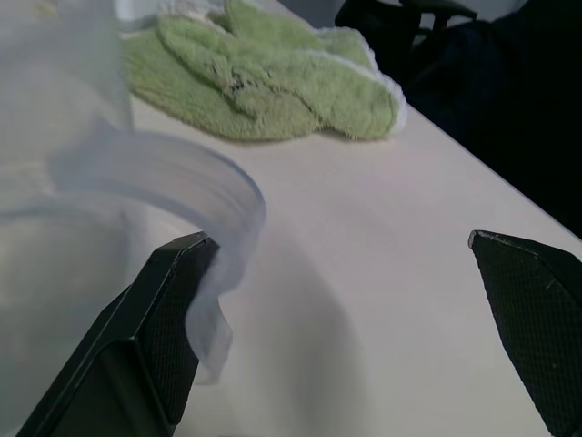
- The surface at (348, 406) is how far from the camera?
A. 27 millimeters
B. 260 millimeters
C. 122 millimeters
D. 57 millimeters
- C. 122 millimeters
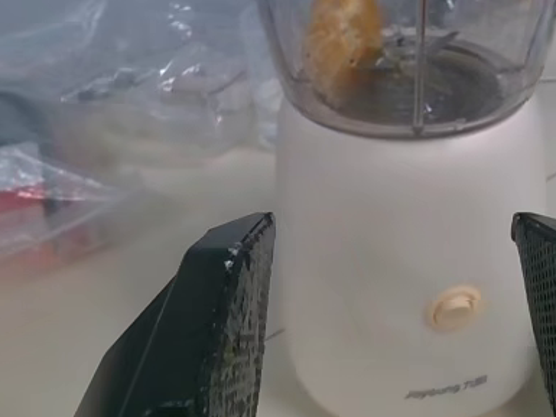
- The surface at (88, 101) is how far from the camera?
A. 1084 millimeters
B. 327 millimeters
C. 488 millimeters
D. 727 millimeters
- C. 488 millimeters
